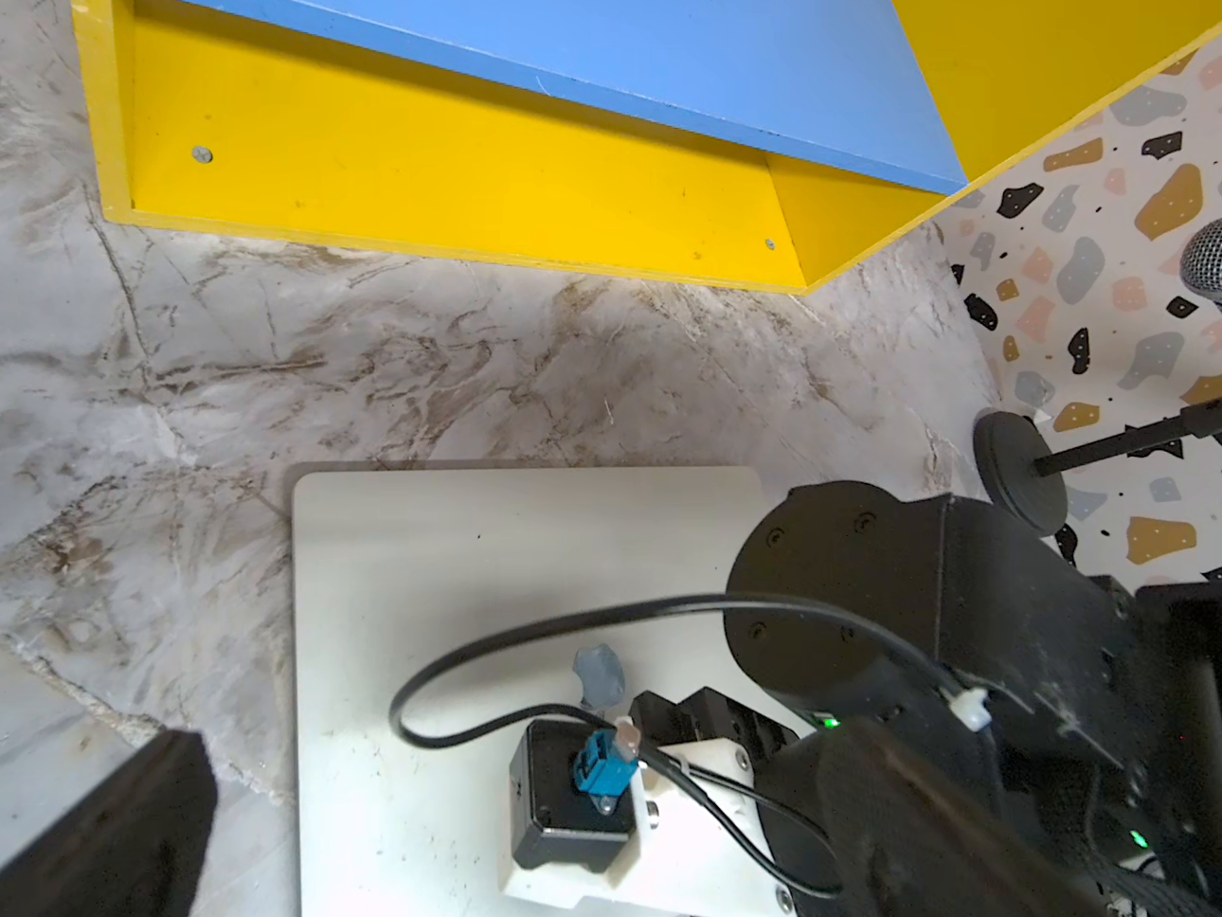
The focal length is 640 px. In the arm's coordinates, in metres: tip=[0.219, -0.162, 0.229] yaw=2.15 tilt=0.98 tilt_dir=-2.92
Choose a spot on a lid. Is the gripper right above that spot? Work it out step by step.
Lid: pixel (409, 594)
Where the gripper would land: (285, 720)
Error right in the picture: about 0.049 m
Error up in the picture: about 0.050 m
Picture right, in the arm's axes = (cos(yaw), sin(yaw)) = (cos(2.15), sin(2.15)) = (-0.547, 0.837)
Picture up, in the arm's axes = (-sin(yaw), cos(yaw)) = (-0.837, -0.547)
Move = error right * picture right + error up * picture up = 0.049 * (-0.547, 0.837) + 0.050 * (-0.837, -0.547) = (-0.069, 0.014) m
Target = tip + move = (0.219, -0.162) + (-0.069, 0.014) = (0.150, -0.148) m
Distance to move = sqrt((-0.069)^2 + 0.014^2) = 0.070 m
Lined up (within 0.02 m)? 0.070 >= 0.02, so no
